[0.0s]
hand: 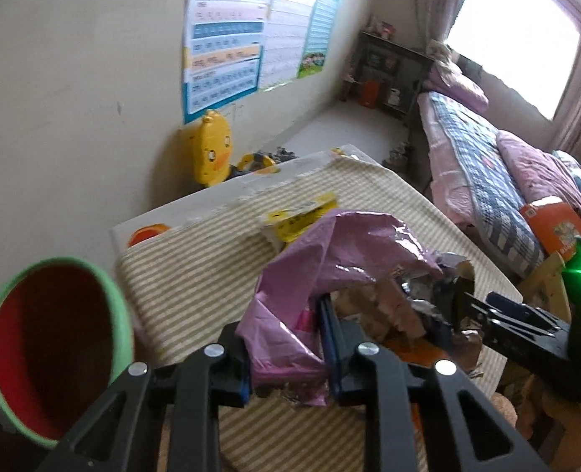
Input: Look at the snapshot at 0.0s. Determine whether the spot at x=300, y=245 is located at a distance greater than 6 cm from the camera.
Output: yes
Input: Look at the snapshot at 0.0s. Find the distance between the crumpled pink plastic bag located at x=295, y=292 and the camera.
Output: 10.3 cm
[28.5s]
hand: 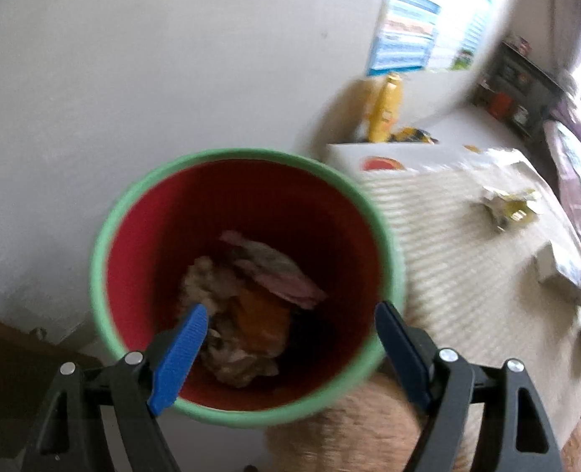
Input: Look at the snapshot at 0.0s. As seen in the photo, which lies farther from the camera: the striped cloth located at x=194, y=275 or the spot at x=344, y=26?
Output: the spot at x=344, y=26
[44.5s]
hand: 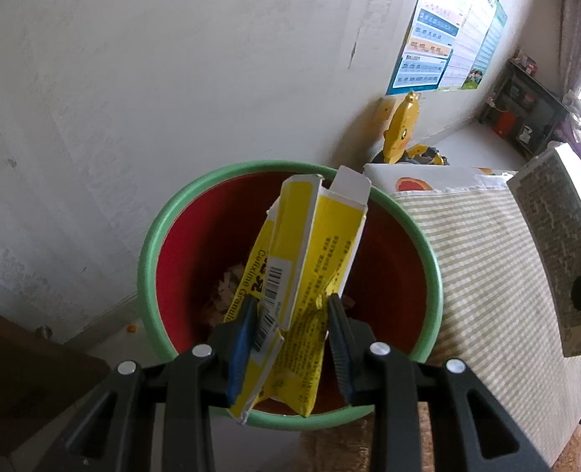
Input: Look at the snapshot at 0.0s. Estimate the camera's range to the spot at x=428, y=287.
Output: 22.5 cm
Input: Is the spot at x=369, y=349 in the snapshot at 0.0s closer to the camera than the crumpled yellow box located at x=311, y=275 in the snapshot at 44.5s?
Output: yes
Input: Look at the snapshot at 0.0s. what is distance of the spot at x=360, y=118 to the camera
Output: 191.8 cm
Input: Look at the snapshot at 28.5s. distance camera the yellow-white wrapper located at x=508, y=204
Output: 24.9 cm
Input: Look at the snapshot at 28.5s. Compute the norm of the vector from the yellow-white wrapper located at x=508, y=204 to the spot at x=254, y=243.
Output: 34.4 cm
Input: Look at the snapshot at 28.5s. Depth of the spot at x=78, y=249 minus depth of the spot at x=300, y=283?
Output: 5.3 cm
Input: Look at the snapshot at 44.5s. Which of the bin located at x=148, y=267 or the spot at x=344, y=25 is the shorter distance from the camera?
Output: the bin located at x=148, y=267
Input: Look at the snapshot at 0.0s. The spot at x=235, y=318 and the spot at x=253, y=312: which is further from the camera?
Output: the spot at x=235, y=318
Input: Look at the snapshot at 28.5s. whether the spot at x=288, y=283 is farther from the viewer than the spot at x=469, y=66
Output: no
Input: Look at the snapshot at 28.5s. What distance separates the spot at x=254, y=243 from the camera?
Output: 31.9 cm
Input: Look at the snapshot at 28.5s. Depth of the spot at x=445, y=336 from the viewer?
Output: 18.8 cm
